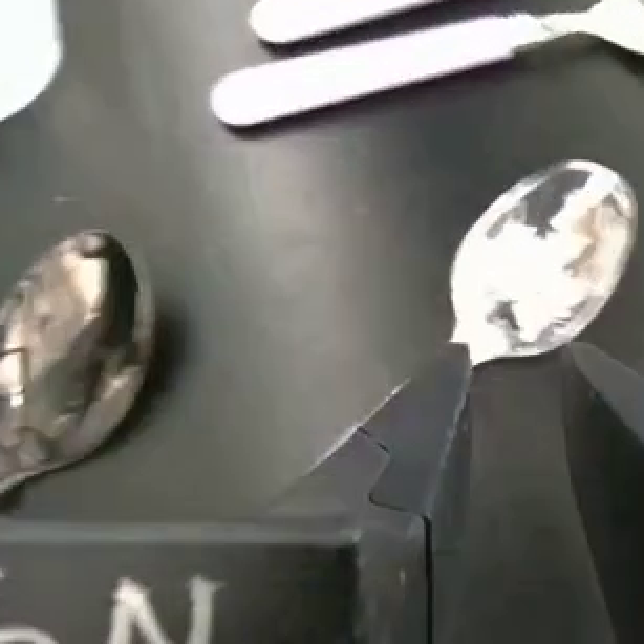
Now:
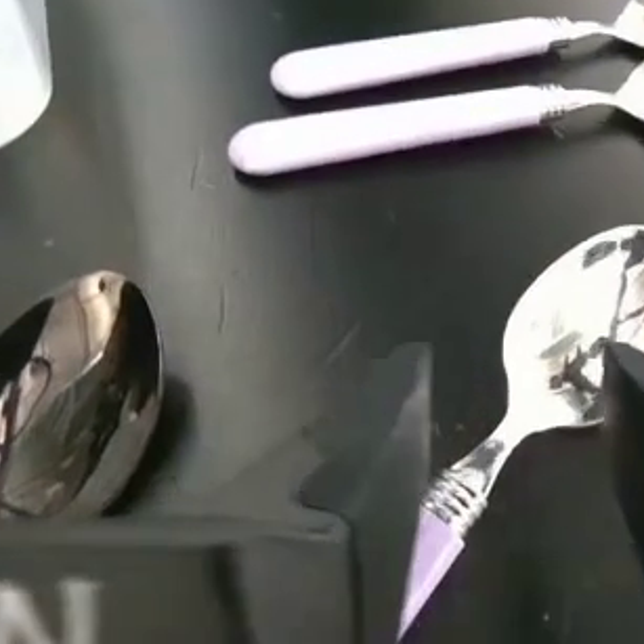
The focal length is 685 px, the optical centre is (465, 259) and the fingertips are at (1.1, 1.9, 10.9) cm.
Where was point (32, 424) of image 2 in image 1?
[46, 370]
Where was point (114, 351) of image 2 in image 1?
[106, 305]
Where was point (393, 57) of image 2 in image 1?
out of view
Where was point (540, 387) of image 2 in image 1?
[480, 319]
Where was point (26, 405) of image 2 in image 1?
[38, 355]
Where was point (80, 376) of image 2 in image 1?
[80, 329]
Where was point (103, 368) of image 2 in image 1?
[101, 321]
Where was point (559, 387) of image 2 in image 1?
[494, 322]
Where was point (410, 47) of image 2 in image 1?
out of view
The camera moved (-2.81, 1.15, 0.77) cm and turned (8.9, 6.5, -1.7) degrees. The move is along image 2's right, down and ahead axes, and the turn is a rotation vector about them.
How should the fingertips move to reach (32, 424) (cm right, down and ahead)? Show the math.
Match in image 1: (46, 370)
Lens distortion: small
Without the rotation = (46, 370) rotated by (-8.9, -6.5, 1.7) degrees = (-94, 482)
Shift in x = -94 - 32 = -126 px
Pixels from centre = -94 - 465 = -559 px
Depth = (focal length × move right - pixels from centre × move ahead) / shift = (685 × (-2.81) - (-559) × 0.77) / (-126) = (-1924.85 - (-430.43)) / (-126) = -1494.42 / (-126) = 11.9 cm
Right of the camera ≈ -7.7 cm
Down from the camera ≈ 2.9 cm
Offset = (right, down, depth) - fingertips = (-7.7, 2.9, 11.9) - (1.1, 1.9, 10.9) = (-8.8, 1.0, 1.0) cm
Between the fingers? no
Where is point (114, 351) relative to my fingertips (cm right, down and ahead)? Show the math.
Match in image 1: (106, 305)
Lens distortion: small
Without the rotation = (106, 305) rotated by (-8.9, -6.5, 1.7) degrees = (-13, 408)
Shift in x = -13 - 114 = -127 px
Pixels from centre = -13 - 465 = -478 px
Depth = (focal length × move right - pixels from centre × move ahead) / shift = (685 × (-2.81) - (-478) × 0.77) / (-127) = (-1924.85 - (-368.06)) / (-127) = -1556.79 / (-127) = 12.3 cm
Right of the camera = (x - centre x) × depth / focal length = (114 - 465) × 12.3 / 685 = -6.3 cm
Down from the camera = (y - centre y) × depth / focal length = (351 - 259) × 12.3 / 685 = 1.7 cm
Offset = (right, down, depth) - fingertips = (-6.3, 1.7, 12.3) - (1.1, 1.9, 10.9) = (-7.4, -0.2, 1.4) cm
Between the fingers? no
